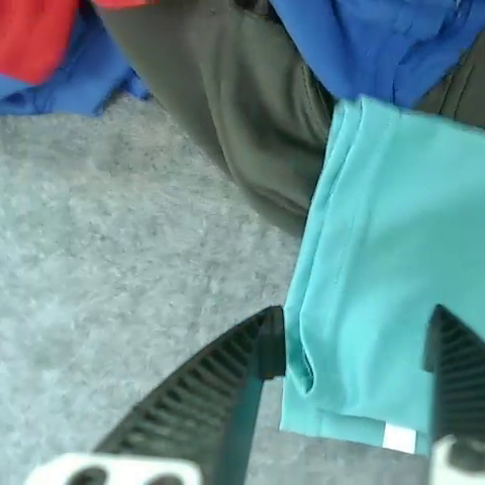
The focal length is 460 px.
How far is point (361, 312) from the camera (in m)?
0.179
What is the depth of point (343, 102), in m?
0.164
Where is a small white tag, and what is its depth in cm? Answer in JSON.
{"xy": [399, 439], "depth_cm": 19.8}
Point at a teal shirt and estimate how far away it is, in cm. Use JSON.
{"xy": [435, 211], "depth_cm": 17.7}
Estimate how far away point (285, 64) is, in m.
0.160
